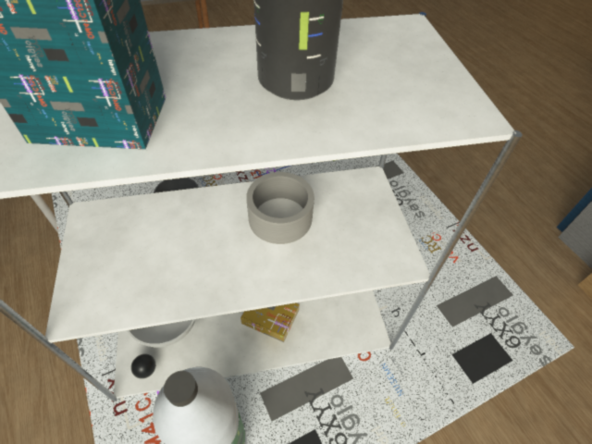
As the crow flies, the ball at column 143, row 366 to the box at column 272, row 320 is 9 inches.
The distance between the lens and the ball at column 143, row 366 is 26 inches.
The bottle at column 197, row 410 appears at a camera distance of 16 inches.
Of the spot at pixel column 135, row 79 and the spot at pixel column 359, row 425, the one in front from the camera's view is the spot at pixel column 135, row 79.
The direct distance between the spot at pixel column 286, row 118 and the bottle at column 197, row 410 works out to 12 inches.
Looking through the camera, the box at column 272, row 320 is about 29 inches away.
The scene depth at the spot at pixel column 388, row 316 is 31 inches.
